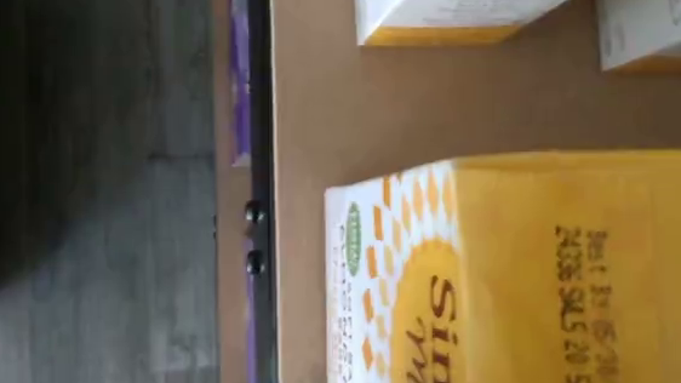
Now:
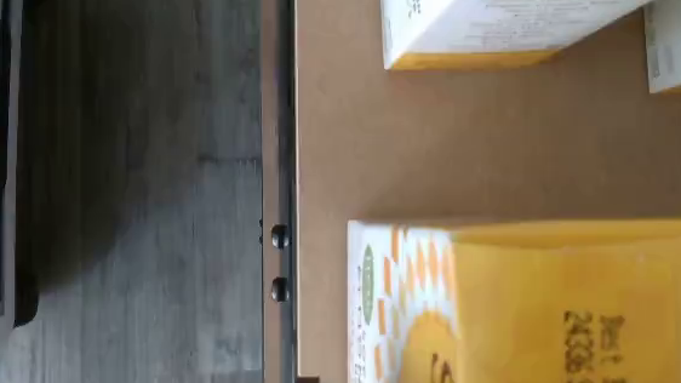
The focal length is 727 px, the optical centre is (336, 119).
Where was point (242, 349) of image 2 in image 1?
[197, 345]
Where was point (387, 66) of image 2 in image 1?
[360, 42]
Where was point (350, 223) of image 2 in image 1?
[328, 191]
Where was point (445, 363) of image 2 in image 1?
[445, 281]
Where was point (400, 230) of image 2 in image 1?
[392, 176]
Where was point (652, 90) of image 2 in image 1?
[604, 68]
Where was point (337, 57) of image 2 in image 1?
[312, 33]
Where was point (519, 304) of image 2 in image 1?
[514, 222]
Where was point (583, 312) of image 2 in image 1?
[572, 227]
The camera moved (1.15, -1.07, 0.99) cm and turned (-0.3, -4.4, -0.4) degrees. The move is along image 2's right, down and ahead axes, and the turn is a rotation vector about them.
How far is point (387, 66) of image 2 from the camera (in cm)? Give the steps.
Same point in image 1: (360, 42)
Lens distortion: small
Without the rotation = (360, 42) rotated by (0.3, 4.4, 0.4) degrees = (417, 38)
Disparity in x = 417 - 387 = 30 px
Pixels from centre = 417 - 336 = 81 px
Depth = (focal length · move right - pixels from centre · move ahead) / disparity = (727 · 1.15 - 81 · 0.99) / 30 = (836.05 - 80.19) / 30 = 755.86 / 30 = 25.2 cm
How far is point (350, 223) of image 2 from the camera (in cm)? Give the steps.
Same point in image 1: (328, 191)
Lens distortion: small
Without the rotation = (328, 191) rotated by (0.3, 4.4, 0.4) degrees = (383, 187)
Disparity in y = 187 - 223 = -36 px
Pixels from centre = 187 - 119 = 68 px
Depth = (focal length · move down - pixels from centre · move ahead) / disparity = (727 · (-1.07) - 68 · 0.99) / (-36) = (-777.89 - 67.32) / (-36) = -845.21 / (-36) = 23.5 cm
